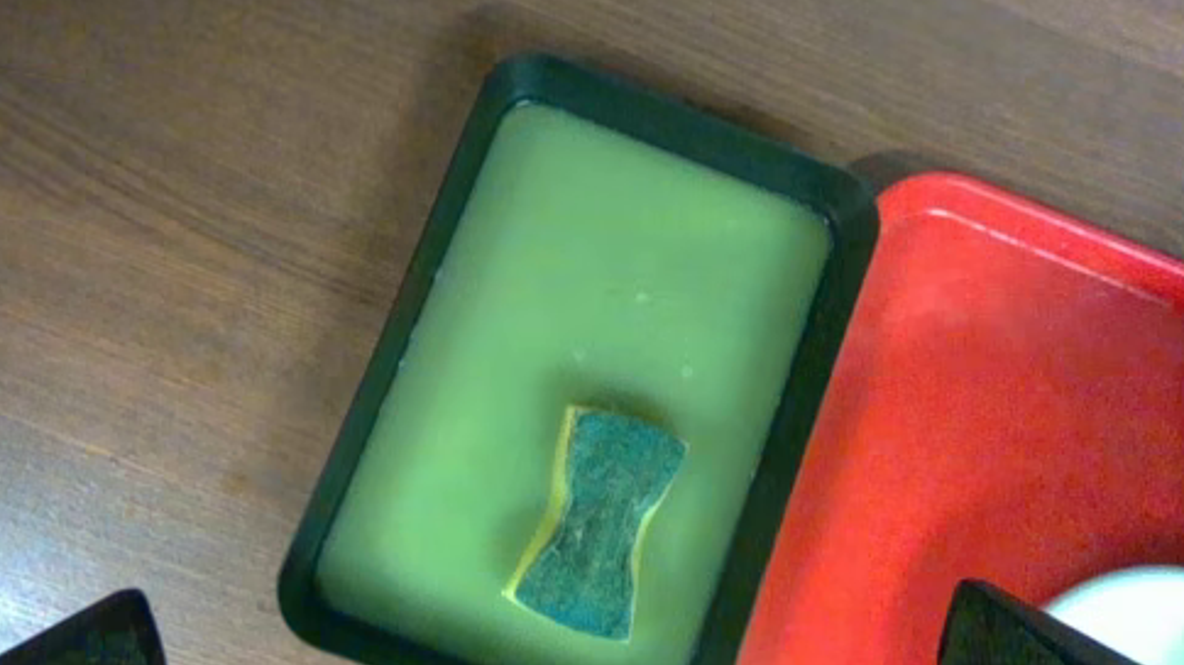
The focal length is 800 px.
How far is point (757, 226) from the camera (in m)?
0.385
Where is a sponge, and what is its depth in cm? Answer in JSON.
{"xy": [617, 455], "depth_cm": 35.5}
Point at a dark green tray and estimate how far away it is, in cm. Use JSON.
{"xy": [656, 118], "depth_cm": 37.0}
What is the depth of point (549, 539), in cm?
35.5
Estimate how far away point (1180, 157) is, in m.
0.412
